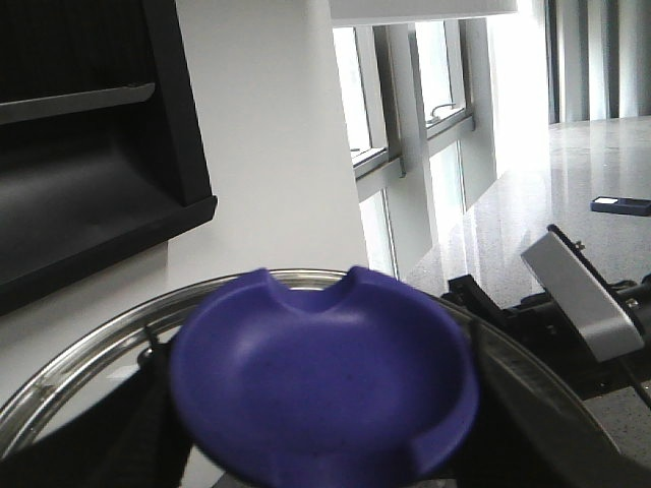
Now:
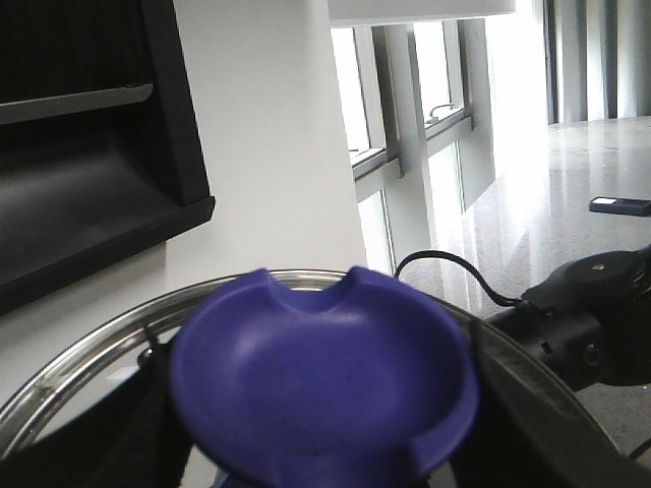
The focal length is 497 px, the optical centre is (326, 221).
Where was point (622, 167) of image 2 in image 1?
[623, 166]
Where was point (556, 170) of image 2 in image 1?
[558, 169]
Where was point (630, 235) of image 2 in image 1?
[632, 235]
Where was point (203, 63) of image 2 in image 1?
[205, 62]
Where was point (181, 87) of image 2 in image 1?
[183, 87]
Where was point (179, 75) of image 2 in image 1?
[181, 75]
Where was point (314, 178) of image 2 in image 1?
[316, 177]
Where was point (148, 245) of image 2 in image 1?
[149, 244]
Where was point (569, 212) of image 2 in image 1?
[570, 212]
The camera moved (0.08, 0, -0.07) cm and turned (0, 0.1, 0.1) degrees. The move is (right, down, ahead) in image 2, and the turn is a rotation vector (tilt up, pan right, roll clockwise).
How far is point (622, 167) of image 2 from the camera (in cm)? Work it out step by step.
Match in image 1: (623, 166)
Lens distortion: small
Without the rotation = (623, 166) rotated by (0, -0.1, -0.1) degrees = (622, 166)
Parallax in y = 166 − 167 = -1 px, too small to triangulate
Depth by eye ≈ 149.2 cm
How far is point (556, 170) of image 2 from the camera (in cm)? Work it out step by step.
Match in image 1: (558, 169)
Lens distortion: small
Without the rotation = (558, 169) rotated by (0, -0.1, -0.1) degrees = (557, 169)
Parallax in x = 557 − 556 = 1 px, too small to triangulate
Depth by eye ≈ 159.8 cm
